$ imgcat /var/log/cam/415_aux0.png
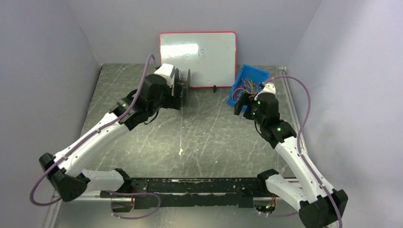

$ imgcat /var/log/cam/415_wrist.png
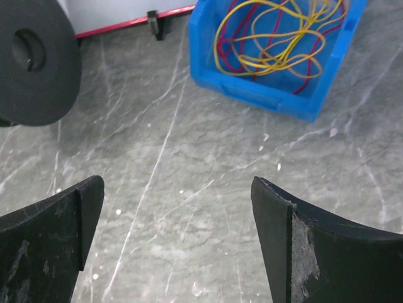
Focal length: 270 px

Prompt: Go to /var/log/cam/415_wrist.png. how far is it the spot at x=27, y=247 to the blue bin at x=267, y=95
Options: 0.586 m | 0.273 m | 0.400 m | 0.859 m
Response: 0.273 m

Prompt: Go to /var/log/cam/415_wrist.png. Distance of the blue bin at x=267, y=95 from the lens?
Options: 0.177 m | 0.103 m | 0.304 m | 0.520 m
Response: 0.304 m

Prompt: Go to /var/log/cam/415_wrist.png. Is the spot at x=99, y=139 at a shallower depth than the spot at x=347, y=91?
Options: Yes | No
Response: No

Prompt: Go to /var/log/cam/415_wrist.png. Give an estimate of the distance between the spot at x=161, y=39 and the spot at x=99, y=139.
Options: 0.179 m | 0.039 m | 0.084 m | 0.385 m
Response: 0.179 m

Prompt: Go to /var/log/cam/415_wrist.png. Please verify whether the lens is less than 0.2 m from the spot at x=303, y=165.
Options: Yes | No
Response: No

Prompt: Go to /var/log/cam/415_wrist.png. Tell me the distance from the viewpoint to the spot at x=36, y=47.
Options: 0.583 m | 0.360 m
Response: 0.360 m

